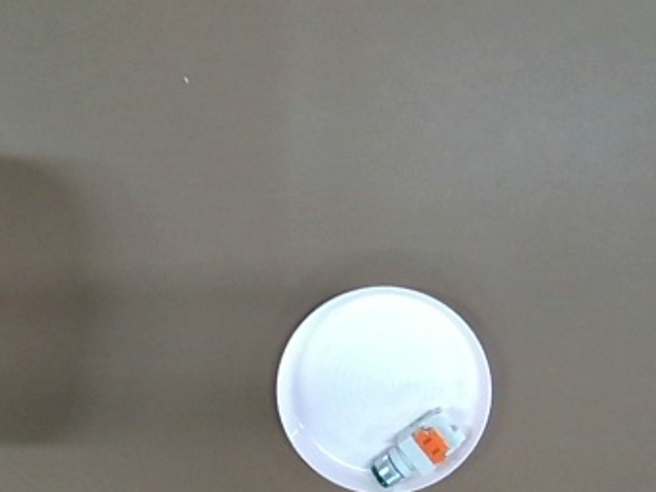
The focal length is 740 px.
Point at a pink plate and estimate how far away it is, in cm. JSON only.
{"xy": [370, 376], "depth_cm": 64.4}
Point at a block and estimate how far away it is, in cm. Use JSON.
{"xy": [421, 452], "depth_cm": 63.6}
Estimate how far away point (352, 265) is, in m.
0.64
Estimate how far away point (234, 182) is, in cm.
62.8
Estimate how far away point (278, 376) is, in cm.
63.4
